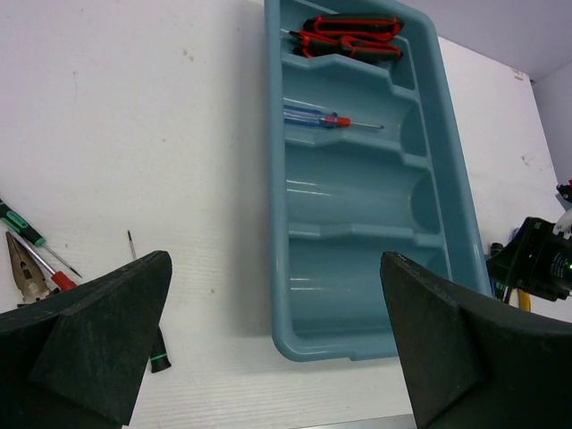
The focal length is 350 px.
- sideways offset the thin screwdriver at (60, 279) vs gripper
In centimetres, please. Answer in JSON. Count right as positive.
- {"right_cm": -20.6}
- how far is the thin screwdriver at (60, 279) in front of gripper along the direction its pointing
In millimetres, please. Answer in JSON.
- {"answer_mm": 78}
